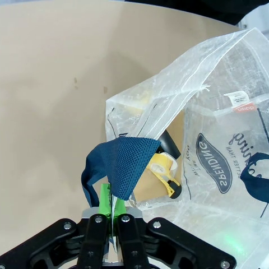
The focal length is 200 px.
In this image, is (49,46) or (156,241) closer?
(156,241)

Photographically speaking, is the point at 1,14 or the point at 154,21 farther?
the point at 154,21

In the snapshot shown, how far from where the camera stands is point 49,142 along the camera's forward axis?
36.1 centimetres

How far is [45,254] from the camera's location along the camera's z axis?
0.249ft

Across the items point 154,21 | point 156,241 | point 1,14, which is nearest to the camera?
point 156,241

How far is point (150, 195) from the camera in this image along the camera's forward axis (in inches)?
16.64

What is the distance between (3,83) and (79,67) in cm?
15.3

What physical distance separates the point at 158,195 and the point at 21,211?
294 mm

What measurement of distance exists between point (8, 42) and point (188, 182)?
0.464 metres

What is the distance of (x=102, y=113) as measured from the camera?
0.395m

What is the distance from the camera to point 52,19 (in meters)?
0.343

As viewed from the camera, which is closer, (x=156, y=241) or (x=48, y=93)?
(x=156, y=241)

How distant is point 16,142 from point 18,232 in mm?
194

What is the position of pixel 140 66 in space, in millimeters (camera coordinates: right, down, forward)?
(14, -144, 415)

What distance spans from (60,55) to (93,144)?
0.189m

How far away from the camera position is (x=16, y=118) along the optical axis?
0.335 meters

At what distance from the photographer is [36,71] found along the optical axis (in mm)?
342

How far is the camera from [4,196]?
1.089 ft

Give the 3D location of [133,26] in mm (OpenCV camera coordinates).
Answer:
(3, -236, 402)

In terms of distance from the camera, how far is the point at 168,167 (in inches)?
15.65

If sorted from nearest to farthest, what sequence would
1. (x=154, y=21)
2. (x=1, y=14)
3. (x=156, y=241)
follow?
(x=156, y=241) < (x=1, y=14) < (x=154, y=21)

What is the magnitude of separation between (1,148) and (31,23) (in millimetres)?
257

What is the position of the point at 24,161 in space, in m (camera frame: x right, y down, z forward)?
(-0.207, 0.052, 0.345)
